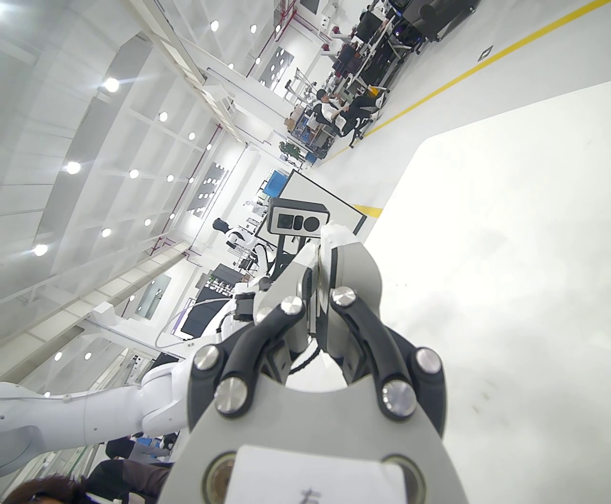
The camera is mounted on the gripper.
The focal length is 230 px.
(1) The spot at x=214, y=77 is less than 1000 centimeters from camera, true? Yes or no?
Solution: Yes.
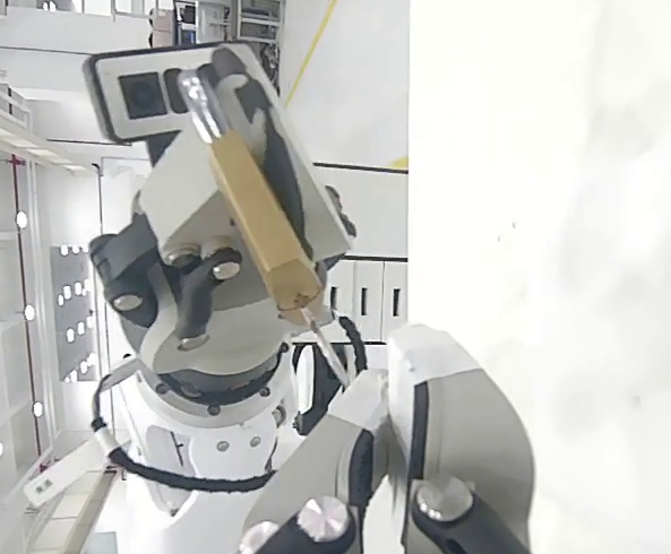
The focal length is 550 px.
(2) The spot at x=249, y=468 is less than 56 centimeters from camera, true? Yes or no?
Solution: Yes.
